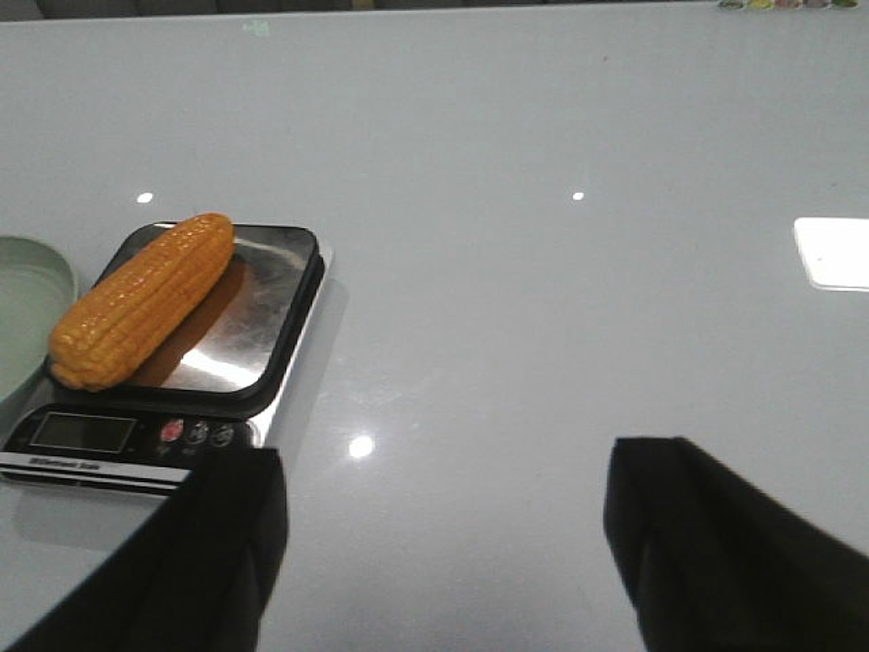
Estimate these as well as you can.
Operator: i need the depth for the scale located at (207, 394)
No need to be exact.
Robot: 36 cm
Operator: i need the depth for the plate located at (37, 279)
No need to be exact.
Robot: 49 cm
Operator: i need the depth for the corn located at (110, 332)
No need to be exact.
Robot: 35 cm
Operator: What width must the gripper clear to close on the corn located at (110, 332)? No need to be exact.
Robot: 4 cm
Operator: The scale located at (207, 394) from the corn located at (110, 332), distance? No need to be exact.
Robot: 6 cm
